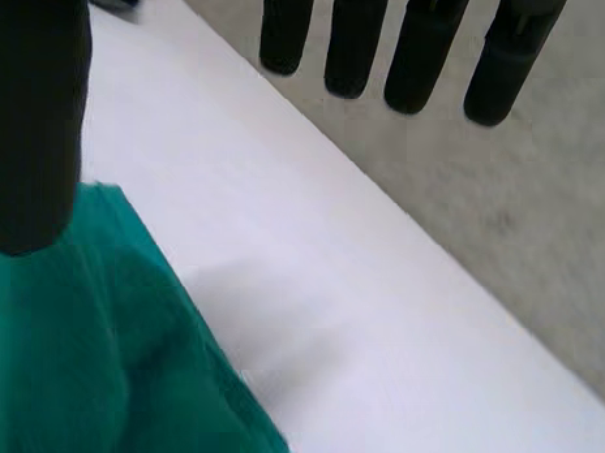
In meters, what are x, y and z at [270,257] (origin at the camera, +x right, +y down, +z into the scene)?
(-0.023, 0.022, 0.366)

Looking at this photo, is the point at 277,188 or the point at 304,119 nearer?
the point at 277,188

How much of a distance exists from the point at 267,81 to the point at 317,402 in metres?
0.536

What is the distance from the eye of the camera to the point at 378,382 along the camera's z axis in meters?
0.333

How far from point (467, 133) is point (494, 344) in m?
0.244

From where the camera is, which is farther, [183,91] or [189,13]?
[189,13]

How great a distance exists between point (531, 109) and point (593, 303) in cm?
22.0

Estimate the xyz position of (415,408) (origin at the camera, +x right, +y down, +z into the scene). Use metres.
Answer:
(0.073, 0.118, 0.337)

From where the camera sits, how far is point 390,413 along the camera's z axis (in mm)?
316

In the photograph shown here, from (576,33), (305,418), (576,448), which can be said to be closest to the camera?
(305,418)

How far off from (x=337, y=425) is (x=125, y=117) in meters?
0.269

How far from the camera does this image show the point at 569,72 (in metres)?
0.547

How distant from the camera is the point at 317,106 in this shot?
694 mm

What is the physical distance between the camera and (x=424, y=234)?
0.629 m

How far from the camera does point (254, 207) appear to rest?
0.406 meters

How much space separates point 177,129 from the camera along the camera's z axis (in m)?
0.426

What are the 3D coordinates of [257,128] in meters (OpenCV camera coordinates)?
(-0.049, -0.106, 0.549)

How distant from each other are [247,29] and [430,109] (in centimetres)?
29.6

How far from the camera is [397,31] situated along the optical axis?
2.056ft

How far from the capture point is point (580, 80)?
21.38 inches

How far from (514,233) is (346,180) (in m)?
0.200

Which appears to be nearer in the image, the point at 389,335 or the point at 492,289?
the point at 389,335

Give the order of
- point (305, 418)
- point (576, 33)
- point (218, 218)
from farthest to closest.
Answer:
point (576, 33), point (218, 218), point (305, 418)
